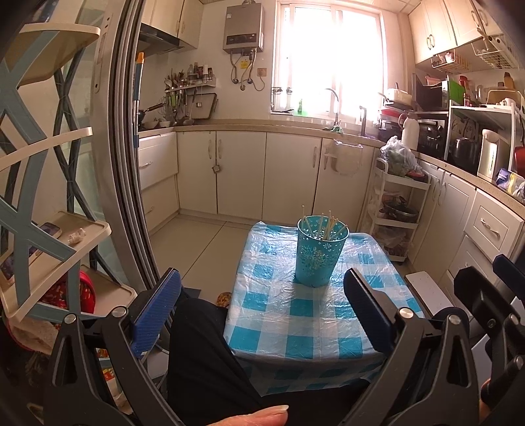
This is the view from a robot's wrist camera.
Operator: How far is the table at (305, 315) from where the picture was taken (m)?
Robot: 0.415 m
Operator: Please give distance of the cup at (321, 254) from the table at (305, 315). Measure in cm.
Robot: 14.7 cm
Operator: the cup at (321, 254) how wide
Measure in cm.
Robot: 10.9 cm
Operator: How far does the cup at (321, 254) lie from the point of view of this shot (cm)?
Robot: 44.4 cm
